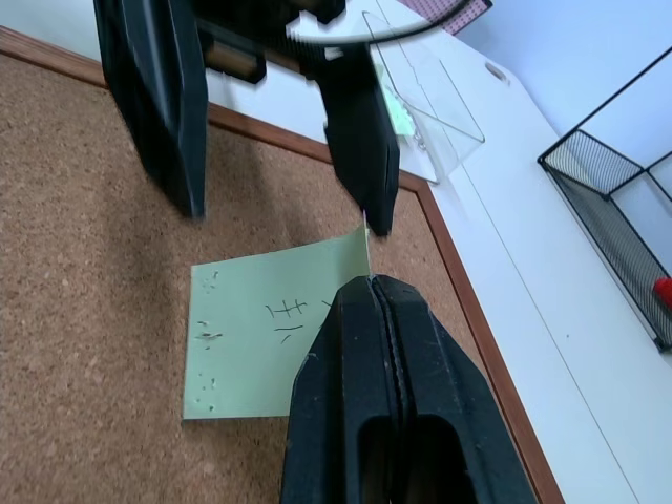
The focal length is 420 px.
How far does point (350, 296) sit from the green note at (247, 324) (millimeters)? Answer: Roughly 59 mm
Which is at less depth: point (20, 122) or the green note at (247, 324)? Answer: The green note at (247, 324)
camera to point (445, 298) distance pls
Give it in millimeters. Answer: Roughly 252 mm
